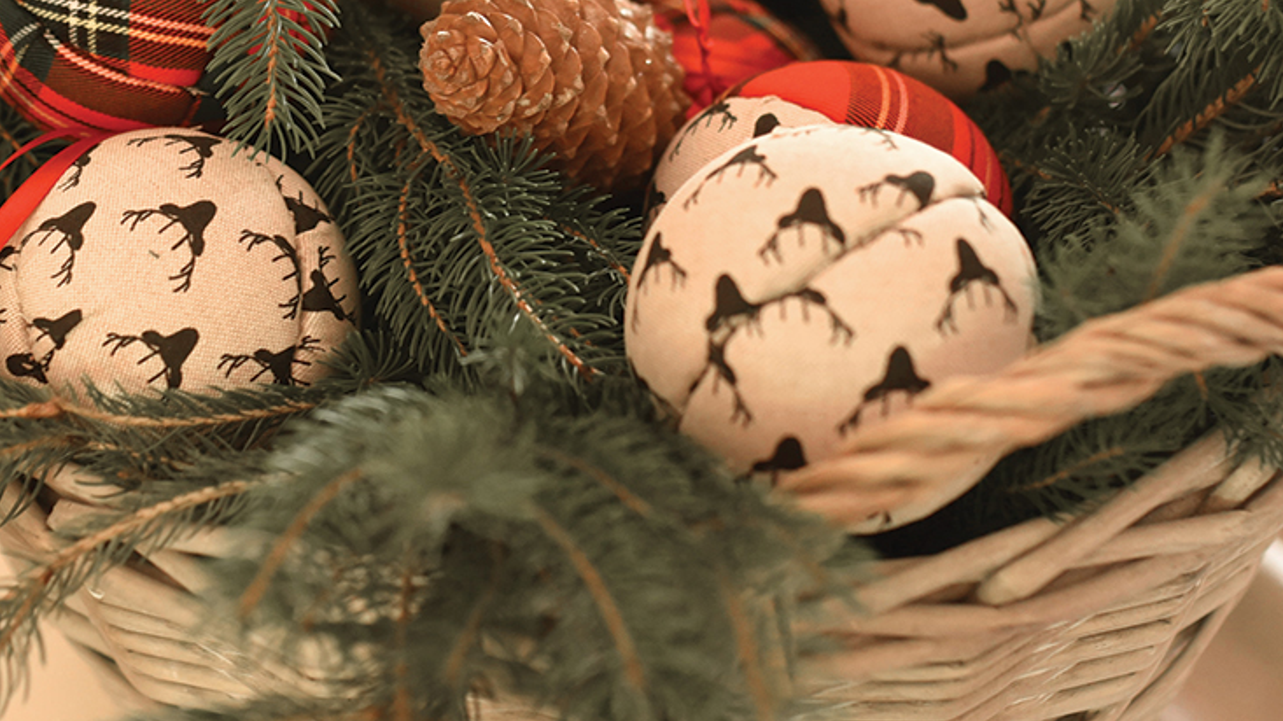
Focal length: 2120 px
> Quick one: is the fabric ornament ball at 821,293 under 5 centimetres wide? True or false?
False
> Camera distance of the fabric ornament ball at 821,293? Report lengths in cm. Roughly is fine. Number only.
41
